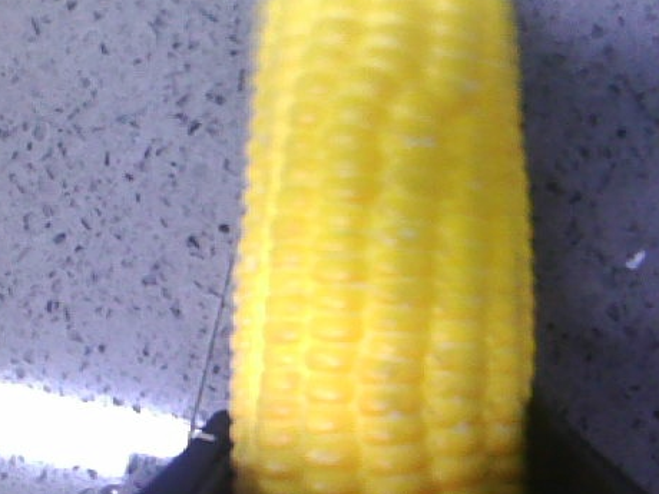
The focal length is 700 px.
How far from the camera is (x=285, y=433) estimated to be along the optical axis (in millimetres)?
91

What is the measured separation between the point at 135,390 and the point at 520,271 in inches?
3.14

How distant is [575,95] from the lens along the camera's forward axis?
0.14 metres

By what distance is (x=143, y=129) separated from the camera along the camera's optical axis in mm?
143

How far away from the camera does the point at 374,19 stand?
101mm

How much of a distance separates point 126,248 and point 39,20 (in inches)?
1.91

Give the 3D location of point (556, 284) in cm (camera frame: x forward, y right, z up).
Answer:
(13.6, 4.5, -0.7)

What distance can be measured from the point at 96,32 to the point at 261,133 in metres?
0.06

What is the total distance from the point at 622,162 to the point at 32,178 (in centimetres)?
11.6

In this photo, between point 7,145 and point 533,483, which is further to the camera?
point 7,145

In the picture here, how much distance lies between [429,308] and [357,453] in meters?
0.02

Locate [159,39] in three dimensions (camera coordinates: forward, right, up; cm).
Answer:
(14.4, -3.3, 4.1)

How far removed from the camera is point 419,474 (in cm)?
8.7

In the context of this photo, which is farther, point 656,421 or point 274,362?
point 656,421

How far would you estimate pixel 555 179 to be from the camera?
138 millimetres

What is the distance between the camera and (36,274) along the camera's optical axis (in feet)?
0.47

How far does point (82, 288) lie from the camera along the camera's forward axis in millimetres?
141

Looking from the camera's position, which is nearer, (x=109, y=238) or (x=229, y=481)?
(x=229, y=481)

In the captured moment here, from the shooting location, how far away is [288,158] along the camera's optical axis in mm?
100

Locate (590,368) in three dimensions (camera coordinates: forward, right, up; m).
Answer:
(0.135, 0.051, -0.024)
